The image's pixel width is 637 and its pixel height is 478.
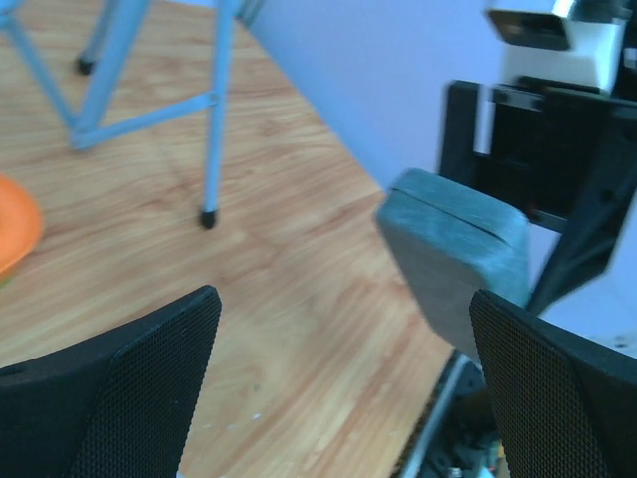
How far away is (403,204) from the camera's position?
0.198 meters

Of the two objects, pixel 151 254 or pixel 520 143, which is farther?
pixel 151 254

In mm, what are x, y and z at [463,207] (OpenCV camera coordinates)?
(64, -14, 187)

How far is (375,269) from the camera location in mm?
619

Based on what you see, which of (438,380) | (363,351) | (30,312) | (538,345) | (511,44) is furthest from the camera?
(438,380)

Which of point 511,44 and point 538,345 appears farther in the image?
point 511,44

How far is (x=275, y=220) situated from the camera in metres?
0.548

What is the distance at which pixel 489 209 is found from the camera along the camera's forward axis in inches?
7.15

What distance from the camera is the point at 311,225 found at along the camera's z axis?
58.7 centimetres

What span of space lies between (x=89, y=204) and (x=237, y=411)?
23.1cm

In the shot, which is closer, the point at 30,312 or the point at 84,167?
the point at 30,312

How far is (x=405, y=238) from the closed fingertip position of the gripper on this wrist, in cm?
6.1

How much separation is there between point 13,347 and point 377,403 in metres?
0.338

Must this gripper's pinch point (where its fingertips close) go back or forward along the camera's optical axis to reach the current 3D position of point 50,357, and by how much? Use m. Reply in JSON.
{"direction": "back", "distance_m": 0.064}

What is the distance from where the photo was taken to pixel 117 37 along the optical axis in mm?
337

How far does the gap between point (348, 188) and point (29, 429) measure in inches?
25.99

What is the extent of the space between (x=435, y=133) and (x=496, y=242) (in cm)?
60.4

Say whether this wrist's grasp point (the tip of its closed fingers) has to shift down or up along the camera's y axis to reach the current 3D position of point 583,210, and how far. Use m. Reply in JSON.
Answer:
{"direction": "up", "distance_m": 0.035}

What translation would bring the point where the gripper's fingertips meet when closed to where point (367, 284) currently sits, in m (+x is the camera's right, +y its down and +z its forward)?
(0.060, 0.042, 0.437)

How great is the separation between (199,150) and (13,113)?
18.6 cm

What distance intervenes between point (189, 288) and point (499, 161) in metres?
0.297

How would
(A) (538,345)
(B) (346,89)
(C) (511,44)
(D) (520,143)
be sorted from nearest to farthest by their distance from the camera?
(A) (538,345), (C) (511,44), (D) (520,143), (B) (346,89)

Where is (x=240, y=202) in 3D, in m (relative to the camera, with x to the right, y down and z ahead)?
(-0.094, -0.044, 0.531)

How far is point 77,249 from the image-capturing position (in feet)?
1.228

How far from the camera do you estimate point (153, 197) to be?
45.5cm

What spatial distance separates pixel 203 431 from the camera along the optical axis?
1.131 feet

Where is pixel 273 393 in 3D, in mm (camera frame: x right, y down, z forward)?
(-42, 144, 402)
